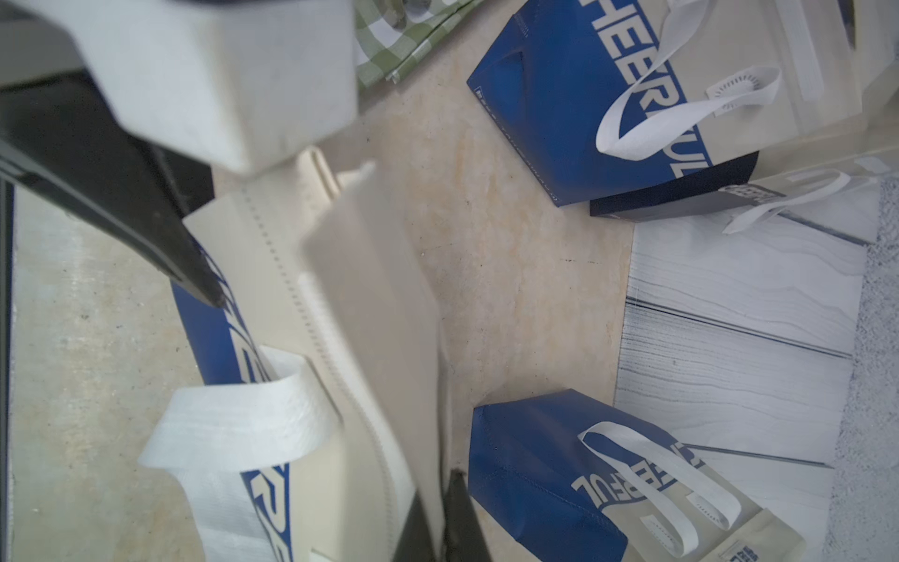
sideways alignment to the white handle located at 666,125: 16 centimetres right
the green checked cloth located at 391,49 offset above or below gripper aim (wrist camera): 15 centimetres up
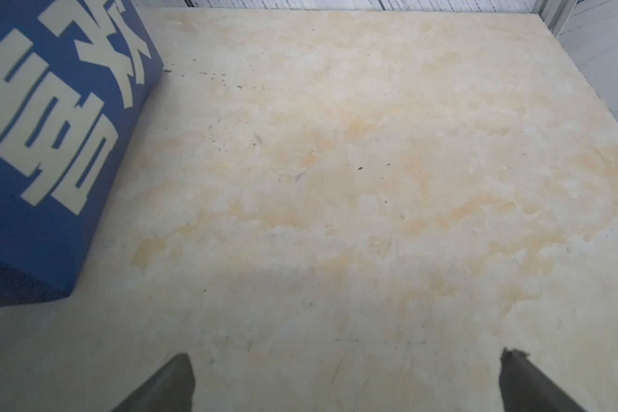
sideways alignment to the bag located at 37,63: 15 centimetres left
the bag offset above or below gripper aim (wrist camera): 7 centimetres up
